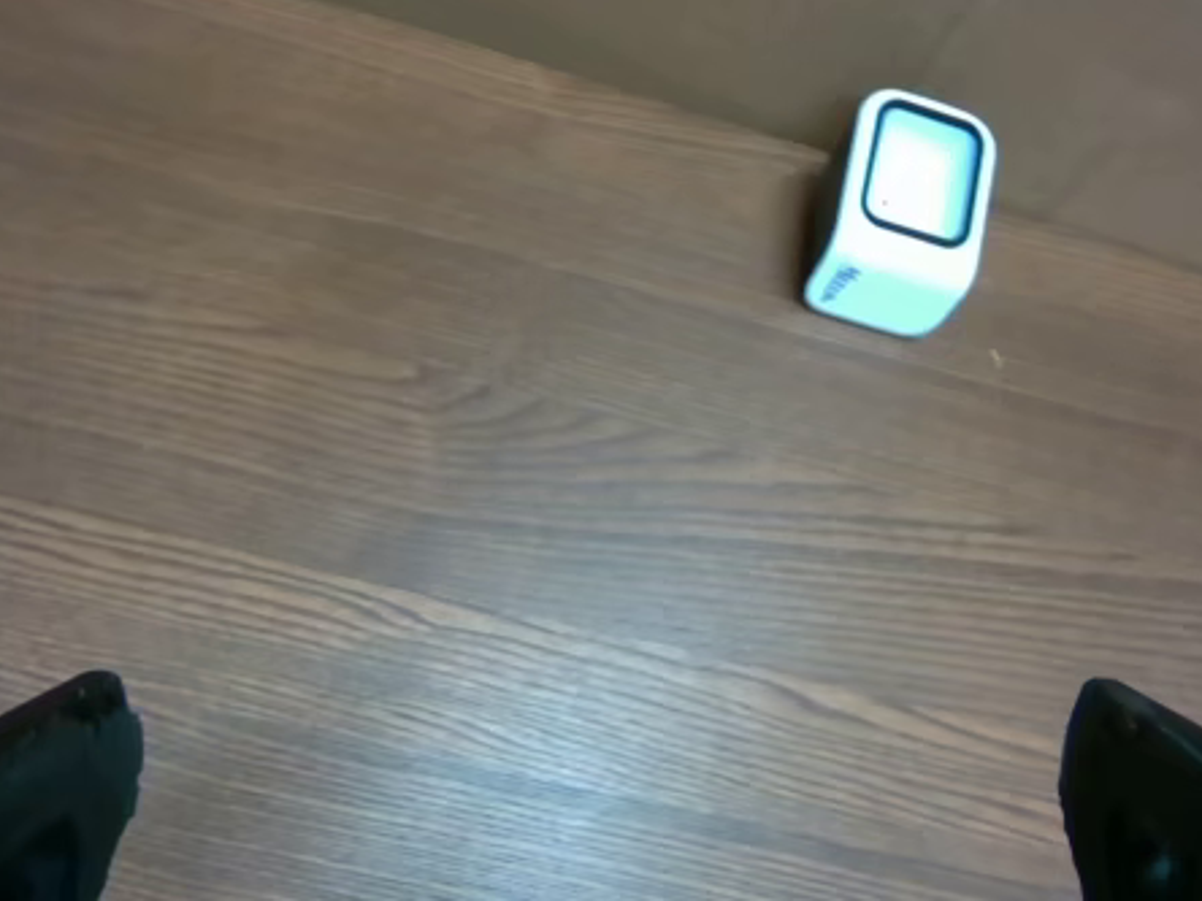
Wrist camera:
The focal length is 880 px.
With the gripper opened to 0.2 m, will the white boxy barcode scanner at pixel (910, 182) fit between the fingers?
Yes

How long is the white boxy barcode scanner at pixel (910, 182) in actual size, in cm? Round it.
14 cm.

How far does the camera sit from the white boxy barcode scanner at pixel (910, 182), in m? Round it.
0.52 m, roughly.

